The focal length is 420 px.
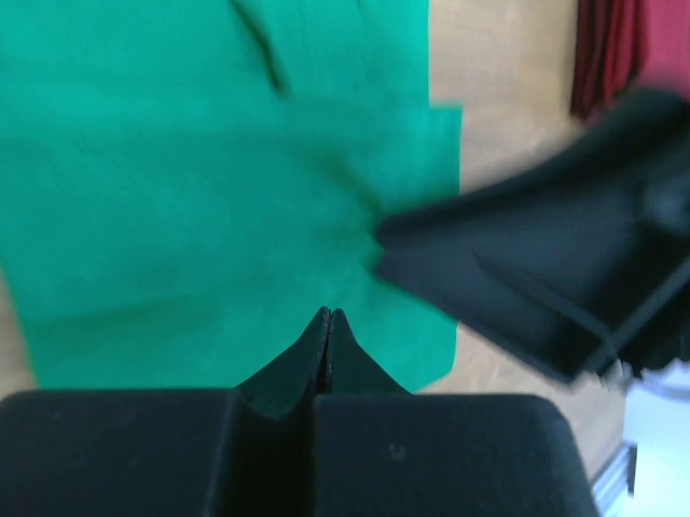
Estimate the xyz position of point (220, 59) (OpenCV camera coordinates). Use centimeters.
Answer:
(-5.8, -9.2, 18.9)

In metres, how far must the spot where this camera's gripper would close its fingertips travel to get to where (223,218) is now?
0.079

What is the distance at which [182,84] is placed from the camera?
0.181 meters

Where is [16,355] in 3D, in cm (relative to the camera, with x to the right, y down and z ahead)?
(-12.6, 3.5, 15.9)

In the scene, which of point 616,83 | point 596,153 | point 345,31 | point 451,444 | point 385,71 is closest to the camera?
point 451,444

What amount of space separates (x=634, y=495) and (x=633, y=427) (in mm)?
140

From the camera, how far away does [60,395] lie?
0.111 ft

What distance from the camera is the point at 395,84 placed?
250 mm

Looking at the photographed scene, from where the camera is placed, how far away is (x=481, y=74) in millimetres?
318

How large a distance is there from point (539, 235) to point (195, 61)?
0.158 meters

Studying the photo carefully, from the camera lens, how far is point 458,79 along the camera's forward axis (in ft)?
0.987

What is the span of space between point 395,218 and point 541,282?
0.195 ft

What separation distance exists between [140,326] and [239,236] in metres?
0.058

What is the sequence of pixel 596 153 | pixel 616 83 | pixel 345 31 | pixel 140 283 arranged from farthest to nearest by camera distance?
pixel 616 83
pixel 345 31
pixel 140 283
pixel 596 153

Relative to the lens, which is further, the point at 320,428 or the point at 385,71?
the point at 385,71

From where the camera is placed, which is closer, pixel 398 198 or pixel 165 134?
pixel 165 134

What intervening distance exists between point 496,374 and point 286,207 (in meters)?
0.275

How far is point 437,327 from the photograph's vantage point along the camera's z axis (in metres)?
0.298

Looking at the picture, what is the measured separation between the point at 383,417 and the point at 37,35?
18.5 centimetres

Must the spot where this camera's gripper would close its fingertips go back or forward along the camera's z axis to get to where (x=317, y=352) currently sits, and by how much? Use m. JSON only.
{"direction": "back", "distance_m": 0.048}

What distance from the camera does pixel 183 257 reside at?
18.5 cm

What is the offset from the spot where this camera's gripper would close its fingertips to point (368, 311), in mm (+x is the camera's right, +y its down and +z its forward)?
(19, 10, 108)

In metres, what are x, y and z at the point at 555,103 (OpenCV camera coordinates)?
(0.196, -0.151, 0.395)

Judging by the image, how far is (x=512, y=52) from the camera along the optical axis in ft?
1.114

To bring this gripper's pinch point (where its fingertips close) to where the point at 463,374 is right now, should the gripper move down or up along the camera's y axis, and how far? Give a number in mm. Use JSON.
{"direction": "down", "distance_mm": 74}

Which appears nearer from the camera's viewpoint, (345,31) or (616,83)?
(345,31)

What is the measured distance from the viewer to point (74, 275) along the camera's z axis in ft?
0.532
